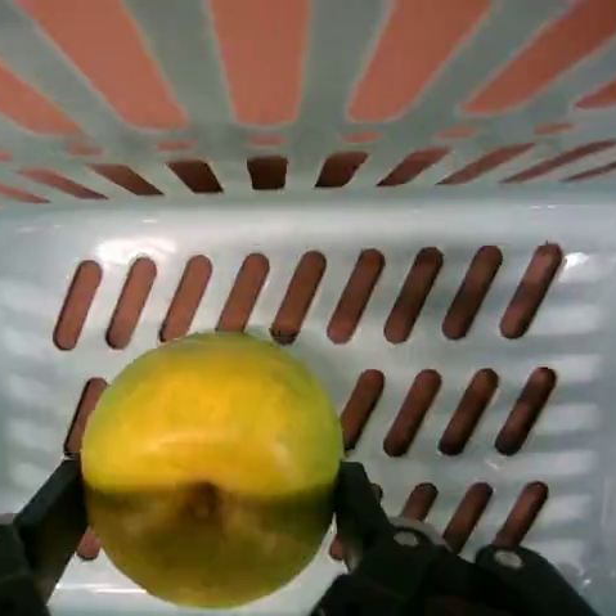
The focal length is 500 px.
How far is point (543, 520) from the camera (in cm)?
20.0
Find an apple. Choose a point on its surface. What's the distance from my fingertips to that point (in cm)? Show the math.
Where the fingertips would meet: at (215, 476), depth: about 15.6 cm
Apple: at (211, 463), depth: about 12.1 cm
Ahead = object depth - fingertip depth = 12.1 - 15.6 = -3.5 cm
Right of the fingertips: about 0.1 cm
Down from the fingertips: about -1.4 cm
Total distance = sqrt(ahead^2 + right^2 + down^2) = sqrt((-3.5)^2 + 0.1^2 + (-1.4)^2) = 3.8 cm
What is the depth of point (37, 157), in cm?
11.1
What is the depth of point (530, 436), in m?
0.195
